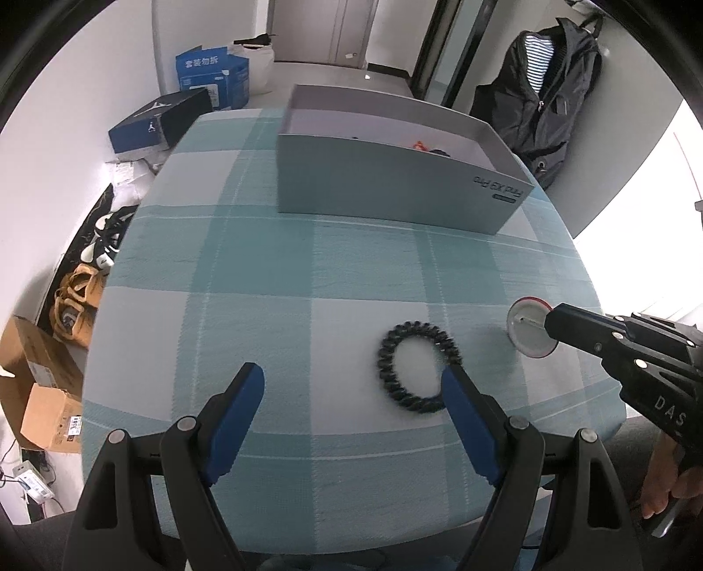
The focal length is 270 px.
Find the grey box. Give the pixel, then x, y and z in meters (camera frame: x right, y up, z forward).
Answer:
(396, 185), at (0.028, 0.072, 0.158)

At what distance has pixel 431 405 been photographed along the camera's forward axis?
5.10 inches

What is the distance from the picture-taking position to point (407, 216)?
0.186m

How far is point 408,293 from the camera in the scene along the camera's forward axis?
0.540 feet

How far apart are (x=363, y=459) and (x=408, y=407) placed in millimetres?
35

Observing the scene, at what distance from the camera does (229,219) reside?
0.166 m

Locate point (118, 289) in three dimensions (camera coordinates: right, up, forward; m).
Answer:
(-0.150, 0.007, 0.127)

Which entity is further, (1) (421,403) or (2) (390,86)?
(2) (390,86)

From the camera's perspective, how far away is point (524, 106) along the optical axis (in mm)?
310

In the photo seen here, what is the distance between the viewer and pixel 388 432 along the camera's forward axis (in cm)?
12.5

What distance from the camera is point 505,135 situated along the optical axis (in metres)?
0.377

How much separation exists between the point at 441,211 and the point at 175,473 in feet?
0.671

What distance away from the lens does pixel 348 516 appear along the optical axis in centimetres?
10.1

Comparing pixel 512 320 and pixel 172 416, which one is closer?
pixel 172 416

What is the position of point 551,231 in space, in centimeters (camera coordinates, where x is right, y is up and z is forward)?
(22.1, 7.6, 23.3)

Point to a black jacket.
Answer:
[545, 88]

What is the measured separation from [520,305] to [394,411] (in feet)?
0.331

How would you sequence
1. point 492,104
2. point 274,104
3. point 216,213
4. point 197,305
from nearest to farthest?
point 197,305 → point 216,213 → point 492,104 → point 274,104

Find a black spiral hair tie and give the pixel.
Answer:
(415,367)

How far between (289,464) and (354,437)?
0.035 meters
